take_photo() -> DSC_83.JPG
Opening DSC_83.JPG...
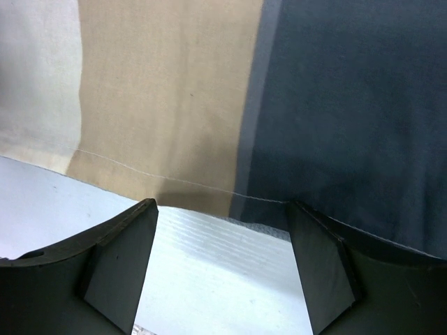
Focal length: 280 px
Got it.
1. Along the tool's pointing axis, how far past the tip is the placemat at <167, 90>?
42 millimetres along the approach axis.
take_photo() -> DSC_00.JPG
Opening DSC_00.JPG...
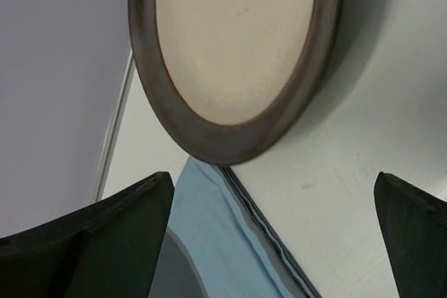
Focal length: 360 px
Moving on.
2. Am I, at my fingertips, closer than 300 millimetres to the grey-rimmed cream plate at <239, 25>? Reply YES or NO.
YES
